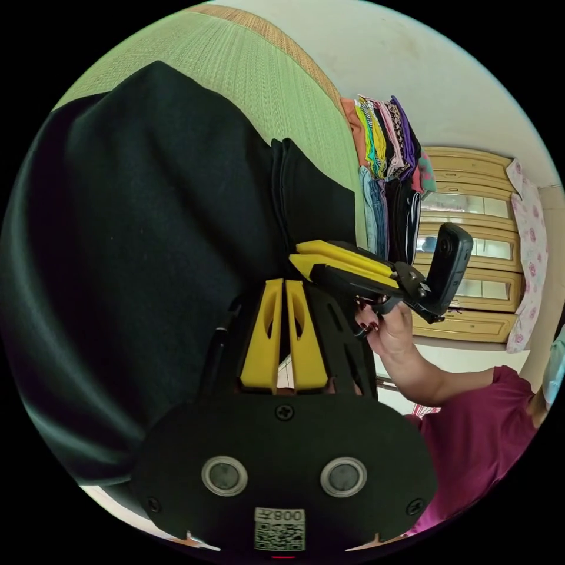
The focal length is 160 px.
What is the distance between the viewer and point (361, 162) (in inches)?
36.12

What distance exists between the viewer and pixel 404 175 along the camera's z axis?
3.225 feet

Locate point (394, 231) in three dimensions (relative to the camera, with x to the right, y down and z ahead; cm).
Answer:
(71.2, -37.6, 90.6)

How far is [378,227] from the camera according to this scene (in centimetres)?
94.6

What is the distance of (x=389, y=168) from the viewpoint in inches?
35.70

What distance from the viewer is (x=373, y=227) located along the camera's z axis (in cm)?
96.5

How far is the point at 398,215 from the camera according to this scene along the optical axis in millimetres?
850

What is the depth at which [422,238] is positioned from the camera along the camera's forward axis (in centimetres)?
187.6

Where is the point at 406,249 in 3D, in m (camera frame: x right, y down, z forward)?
(0.804, -0.257, 0.907)

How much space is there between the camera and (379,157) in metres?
0.842

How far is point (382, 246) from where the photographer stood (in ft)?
3.193

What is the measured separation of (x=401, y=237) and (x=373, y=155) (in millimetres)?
639

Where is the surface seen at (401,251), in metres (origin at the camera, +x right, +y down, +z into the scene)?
(0.771, -0.250, 0.926)
